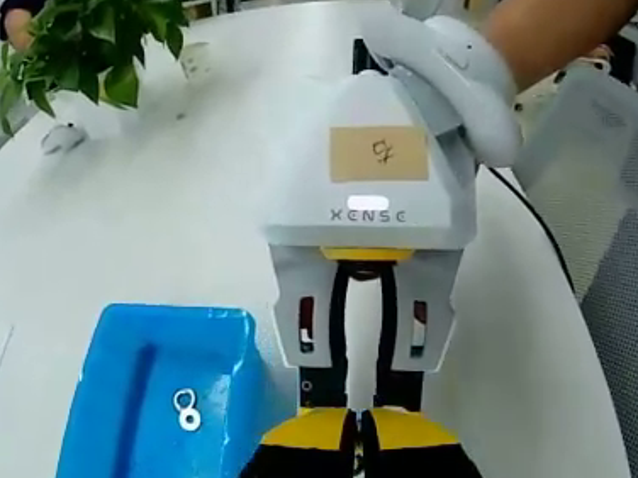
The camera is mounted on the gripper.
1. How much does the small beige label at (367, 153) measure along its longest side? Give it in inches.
1.0 in.
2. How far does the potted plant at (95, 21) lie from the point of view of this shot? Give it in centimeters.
30.9 cm.
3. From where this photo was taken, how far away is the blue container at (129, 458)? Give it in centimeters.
18.3 cm.
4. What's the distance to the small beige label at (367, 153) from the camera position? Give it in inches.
3.6 in.
